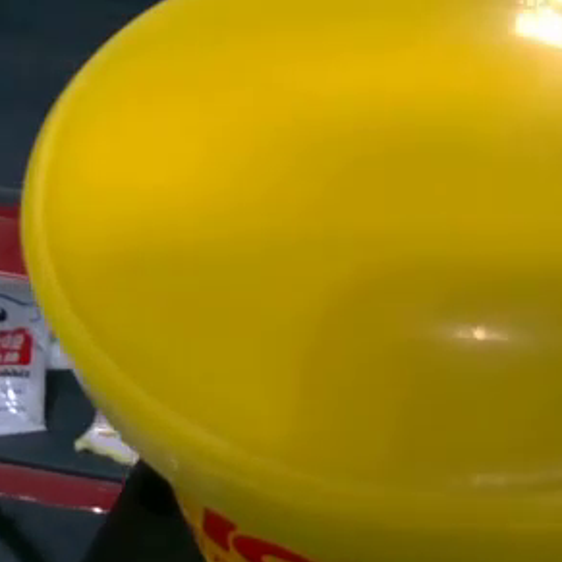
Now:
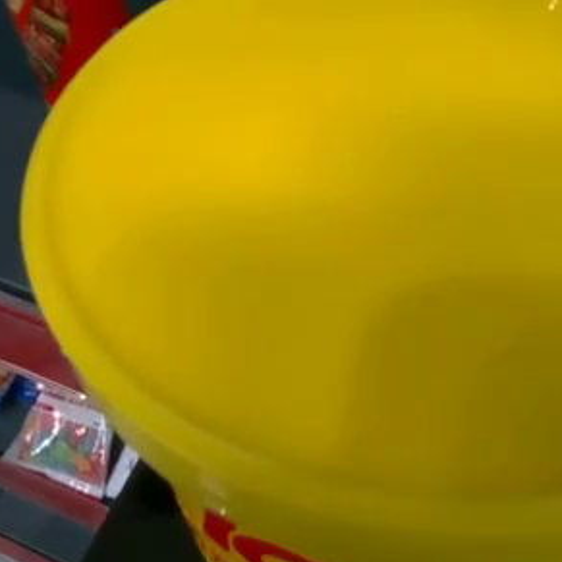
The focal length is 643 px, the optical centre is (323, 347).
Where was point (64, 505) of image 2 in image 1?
out of view
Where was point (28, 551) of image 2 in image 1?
out of view
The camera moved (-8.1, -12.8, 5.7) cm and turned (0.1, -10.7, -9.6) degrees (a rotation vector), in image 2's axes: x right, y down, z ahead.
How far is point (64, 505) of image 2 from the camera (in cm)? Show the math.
In image 1: out of view, so can't triangulate
Depth by eye ≈ 73.1 cm
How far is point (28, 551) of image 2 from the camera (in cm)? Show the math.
In image 1: out of view, so can't triangulate
Depth by eye ≈ 109.7 cm
